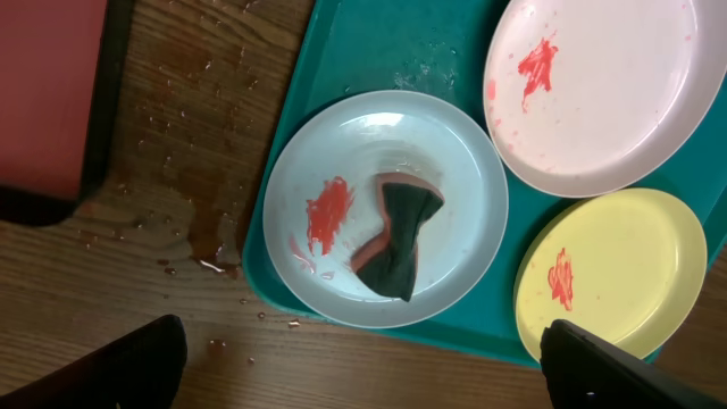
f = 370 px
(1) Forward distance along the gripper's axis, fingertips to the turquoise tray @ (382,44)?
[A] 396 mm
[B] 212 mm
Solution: B
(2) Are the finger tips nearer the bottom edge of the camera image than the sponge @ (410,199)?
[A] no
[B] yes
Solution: B
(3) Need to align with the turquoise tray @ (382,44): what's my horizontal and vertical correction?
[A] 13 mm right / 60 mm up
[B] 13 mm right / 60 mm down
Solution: A
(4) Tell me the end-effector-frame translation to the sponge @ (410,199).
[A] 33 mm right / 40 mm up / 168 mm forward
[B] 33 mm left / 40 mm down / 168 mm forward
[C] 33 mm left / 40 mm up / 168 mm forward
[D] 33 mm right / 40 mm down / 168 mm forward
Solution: D
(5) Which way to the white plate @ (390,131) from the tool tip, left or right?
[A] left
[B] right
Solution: B
